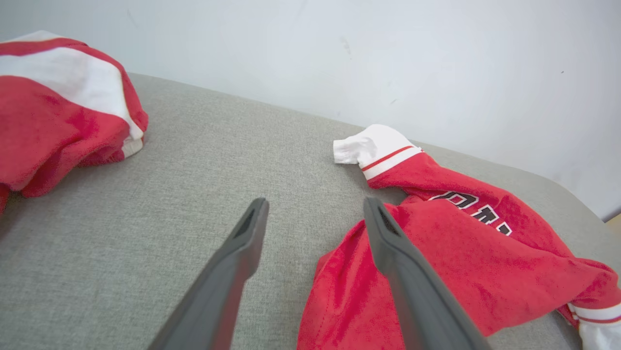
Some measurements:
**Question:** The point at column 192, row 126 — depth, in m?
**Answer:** Maybe 0.241 m.

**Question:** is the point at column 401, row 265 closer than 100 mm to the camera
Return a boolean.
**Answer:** True

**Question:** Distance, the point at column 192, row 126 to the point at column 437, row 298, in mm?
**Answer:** Best guess: 249 mm.

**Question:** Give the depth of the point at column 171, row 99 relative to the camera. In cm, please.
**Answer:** Approximately 26.9 cm.

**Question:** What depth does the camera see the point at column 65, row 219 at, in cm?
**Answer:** That's 14.5 cm.

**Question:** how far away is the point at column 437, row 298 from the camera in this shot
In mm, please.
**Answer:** Around 57 mm.

